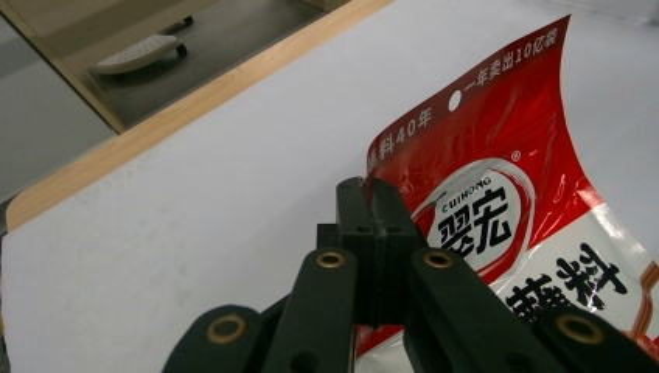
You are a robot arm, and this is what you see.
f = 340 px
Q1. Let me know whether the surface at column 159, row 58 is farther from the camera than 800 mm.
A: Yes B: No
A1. A

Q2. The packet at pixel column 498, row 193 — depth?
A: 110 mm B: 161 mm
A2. B

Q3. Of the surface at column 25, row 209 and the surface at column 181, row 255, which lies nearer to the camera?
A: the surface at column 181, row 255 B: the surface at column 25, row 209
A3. A

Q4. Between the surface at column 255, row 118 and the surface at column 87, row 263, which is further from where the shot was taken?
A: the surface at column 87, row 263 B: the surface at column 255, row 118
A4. B

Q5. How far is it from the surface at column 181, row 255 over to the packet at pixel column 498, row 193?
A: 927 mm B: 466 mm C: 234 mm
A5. C

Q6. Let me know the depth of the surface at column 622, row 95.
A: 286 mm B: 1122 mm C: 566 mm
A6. A

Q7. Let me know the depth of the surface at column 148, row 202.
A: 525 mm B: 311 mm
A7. B

